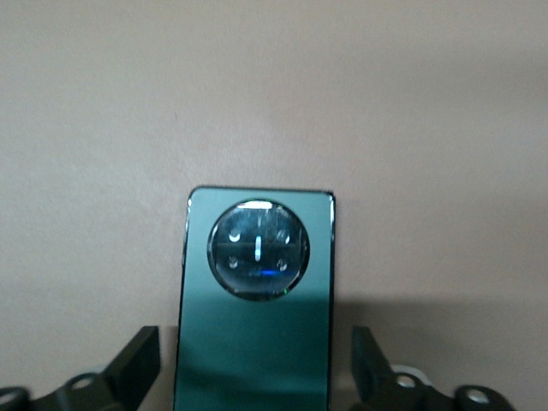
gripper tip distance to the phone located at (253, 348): 0.6 inches
